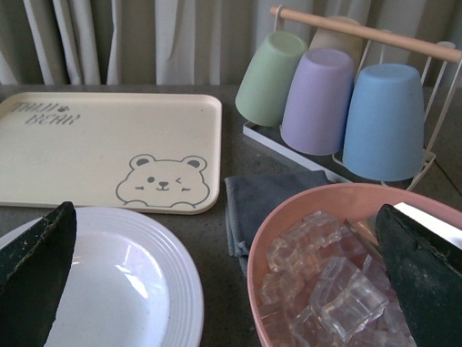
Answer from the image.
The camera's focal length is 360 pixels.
Straight-line range from the fingertips to the plate seen at x=125, y=287: 26.9 cm.
